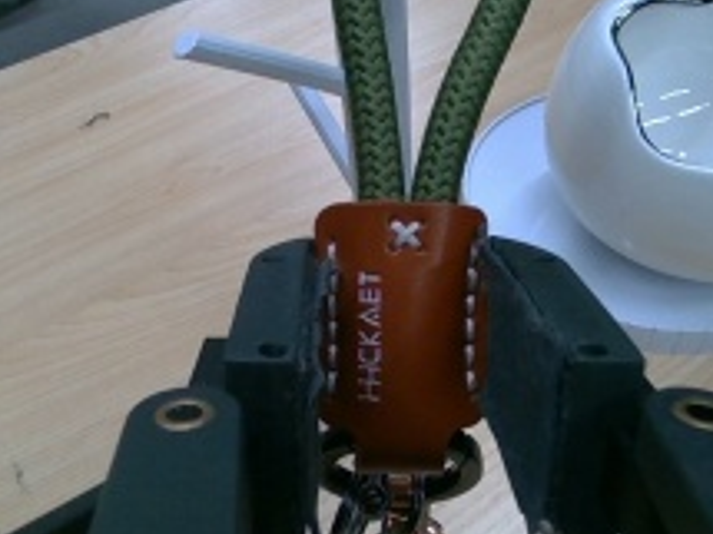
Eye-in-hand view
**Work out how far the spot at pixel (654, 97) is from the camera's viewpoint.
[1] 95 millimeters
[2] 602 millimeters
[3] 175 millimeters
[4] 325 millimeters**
4

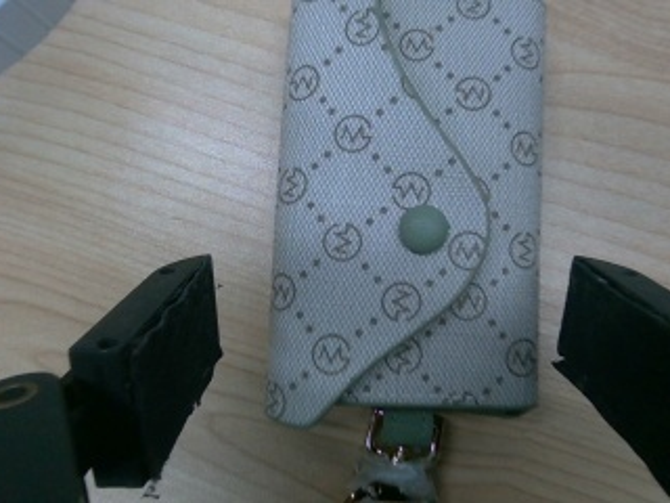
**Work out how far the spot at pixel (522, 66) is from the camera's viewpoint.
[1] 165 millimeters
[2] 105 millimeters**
2

